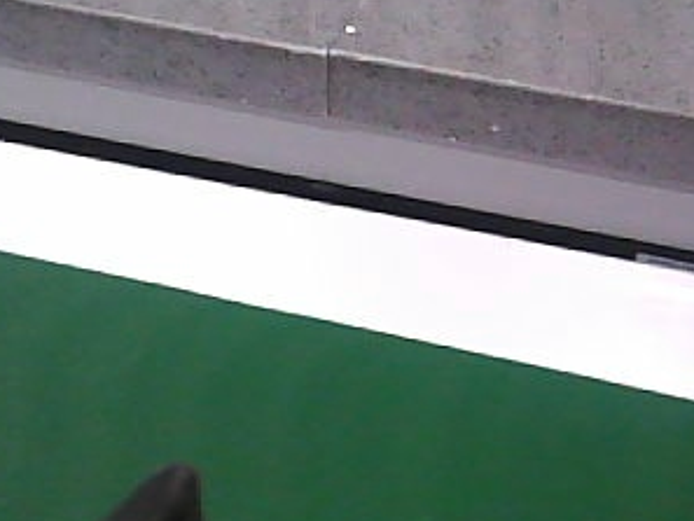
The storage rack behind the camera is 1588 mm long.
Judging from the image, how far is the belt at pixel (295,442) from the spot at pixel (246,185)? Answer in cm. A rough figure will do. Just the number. 29
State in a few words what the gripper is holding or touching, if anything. Nothing visible
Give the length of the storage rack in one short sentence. The storage rack is 1588 mm long.
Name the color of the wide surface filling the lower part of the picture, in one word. Green
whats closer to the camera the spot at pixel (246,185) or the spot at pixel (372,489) spot at pixel (372,489)
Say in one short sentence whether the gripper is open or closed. Only one dark tip is in view, so it's not possible to tell whether the gripper is open or closed.
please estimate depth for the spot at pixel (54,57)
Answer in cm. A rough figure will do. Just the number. 64
